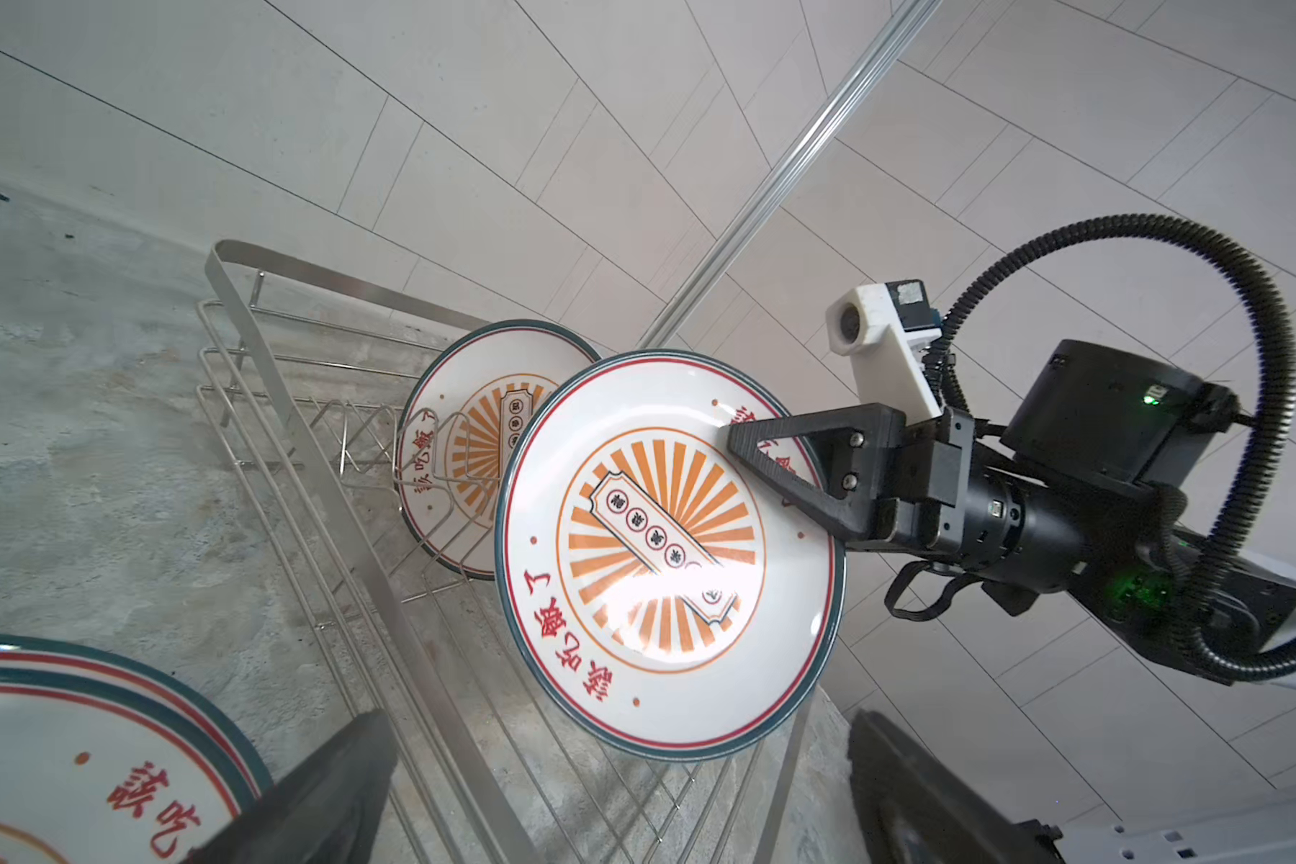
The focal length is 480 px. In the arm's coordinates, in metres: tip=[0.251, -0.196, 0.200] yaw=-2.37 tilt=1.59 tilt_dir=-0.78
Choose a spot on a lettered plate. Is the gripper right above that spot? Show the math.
Lettered plate: pixel (88, 775)
Spot straight below the gripper: below the image
Gap right in the image ≈ -0.097 m
Gap up in the image ≈ 0.041 m
Image right, in the arm's axes = (cos(yaw), sin(yaw)) = (cos(-2.37), sin(-2.37)) = (-0.717, -0.697)
Image up, in the arm's axes = (-sin(yaw), cos(yaw)) = (0.697, -0.717)
Move = gap right × image right + gap up × image up = -0.097 × (-0.717, -0.697) + 0.041 × (0.697, -0.717) = (0.098, 0.038) m
New position = tip + move = (0.251, -0.196) + (0.098, 0.038) = (0.349, -0.158) m
Distance to move = √(0.098² + 0.038²) = 0.105 m
Lined up (within 0.02 m)? 0.105 ≥ 0.02, so no
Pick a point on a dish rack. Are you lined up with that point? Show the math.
Dish rack: pixel (538, 769)
Spot straight below the gripper: below the image
Gap right in the image ≈ 0.089 m
Gap up in the image ≈ 0.135 m
Image right, in the arm's axes = (cos(yaw), sin(yaw)) = (cos(-2.37), sin(-2.37)) = (-0.717, -0.697)
Image up, in the arm's axes = (-sin(yaw), cos(yaw)) = (0.697, -0.717)
Move = gap right × image right + gap up × image up = 0.089 × (-0.717, -0.697) + 0.135 × (0.697, -0.717) = (0.030, -0.159) m
New position = tip + move = (0.251, -0.196) + (0.030, -0.159) = (0.281, -0.355) m
Distance to move = √(0.030² + (-0.159)²) = 0.162 m
Lined up (within 0.02 m)? 0.162 ≥ 0.02, so no
